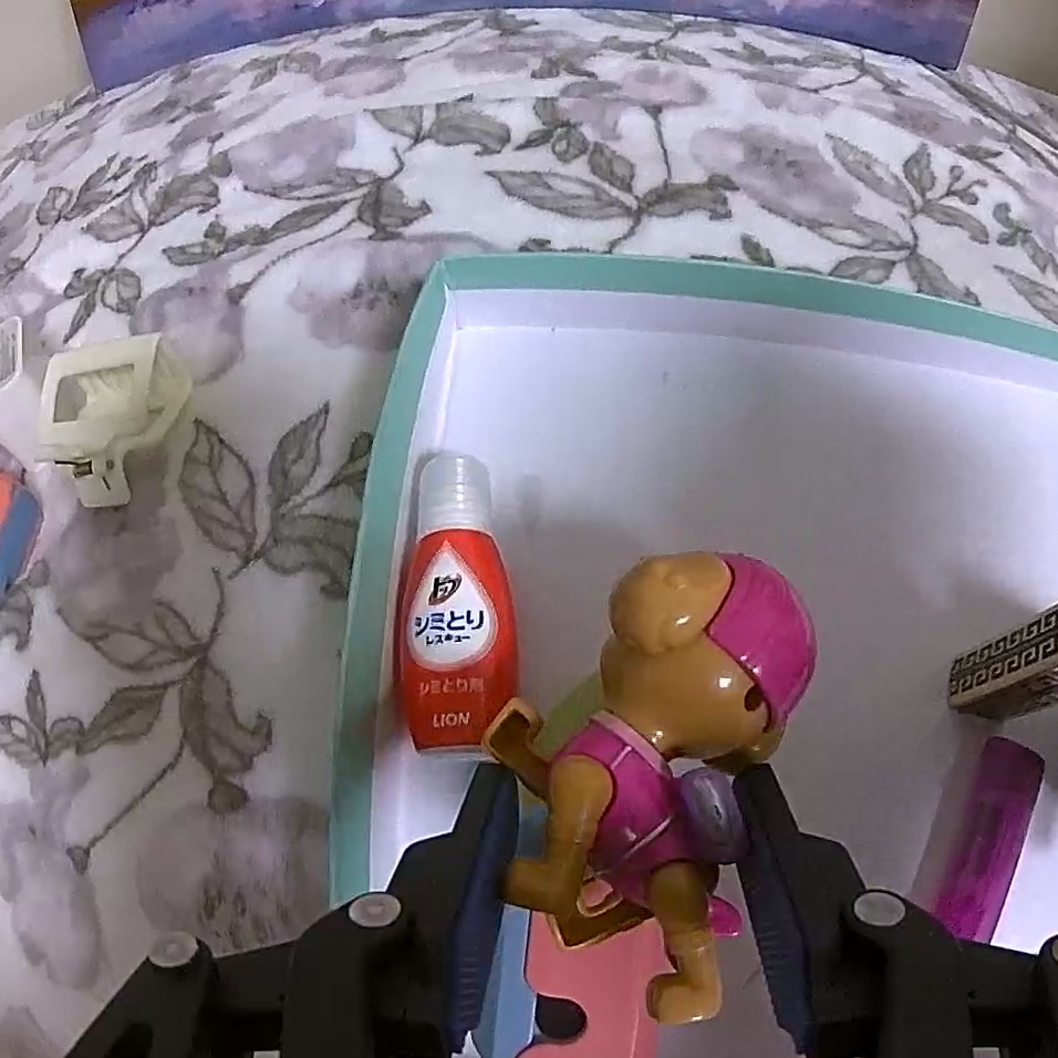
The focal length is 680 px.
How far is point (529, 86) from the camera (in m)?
0.248
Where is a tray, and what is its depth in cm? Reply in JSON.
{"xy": [942, 469], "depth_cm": 19.5}
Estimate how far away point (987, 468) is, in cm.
19.7
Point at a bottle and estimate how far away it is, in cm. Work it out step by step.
Position in the image: (456, 614)
Edge pixels: (398, 603), (511, 603)
Span in the image = 511 - 398 = 113 px
Physical span ~ 2.7 cm
Distance = focal length * physical span / span in the image = 680 * 2.7 / 113 = 16.2 cm
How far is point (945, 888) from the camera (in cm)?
15.2
